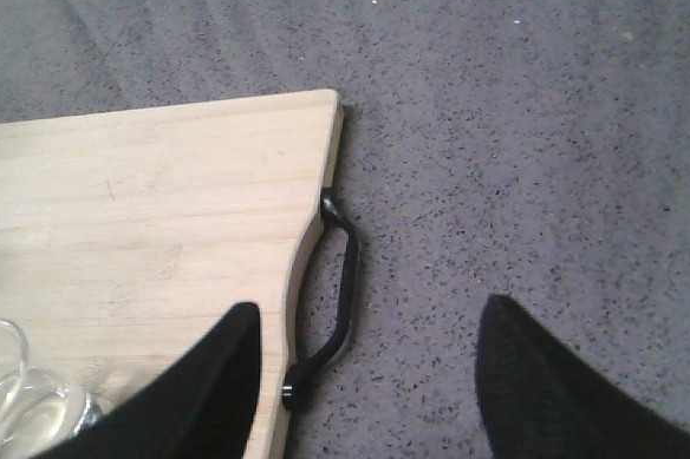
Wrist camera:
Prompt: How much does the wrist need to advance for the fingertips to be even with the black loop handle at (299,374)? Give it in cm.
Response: Around 9.3 cm.

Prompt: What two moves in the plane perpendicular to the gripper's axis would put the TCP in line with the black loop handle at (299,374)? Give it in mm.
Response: Left 30 mm, down 83 mm.

